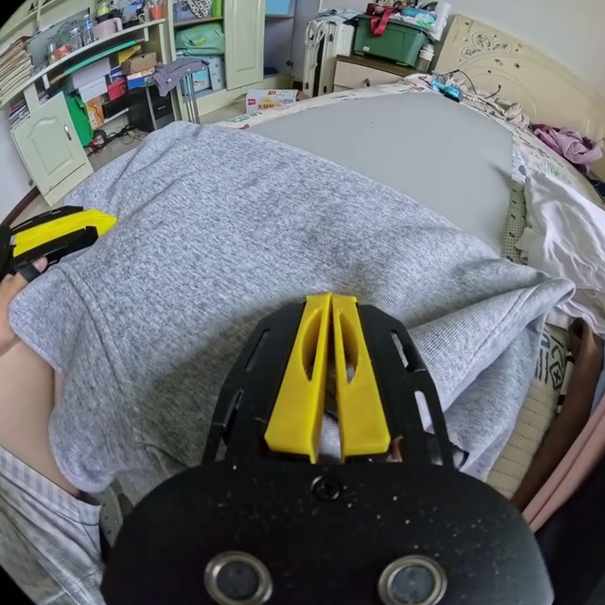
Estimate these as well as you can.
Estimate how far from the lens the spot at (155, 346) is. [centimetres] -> 16.2 centimetres
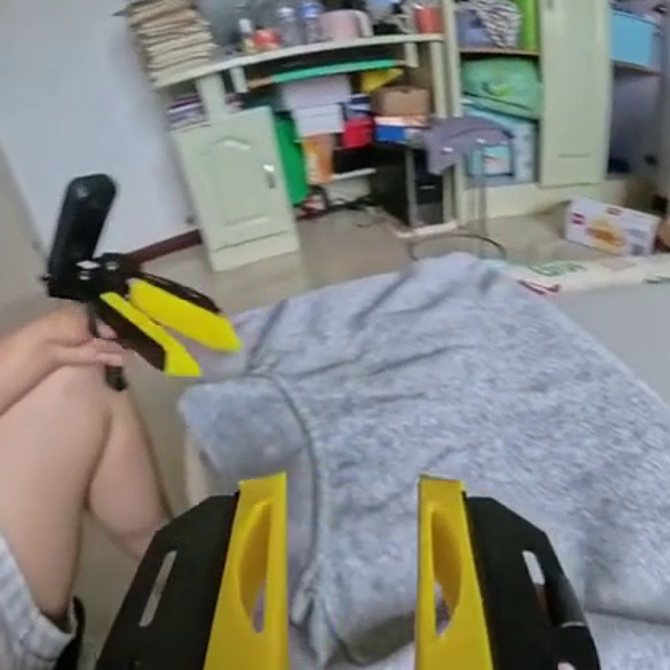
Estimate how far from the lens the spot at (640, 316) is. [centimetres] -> 50.0 centimetres
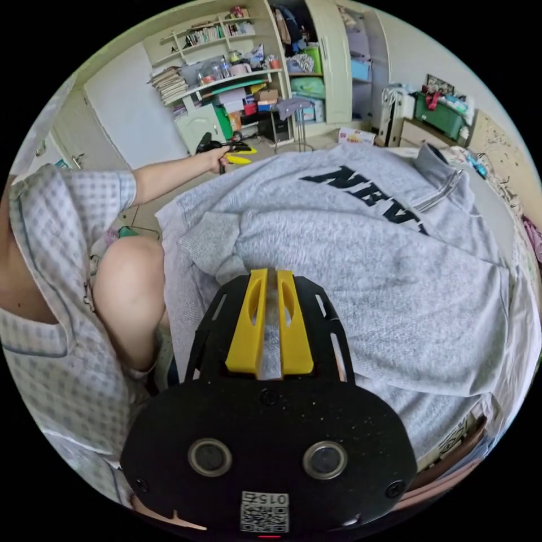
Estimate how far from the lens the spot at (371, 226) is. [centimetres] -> 21.8 centimetres
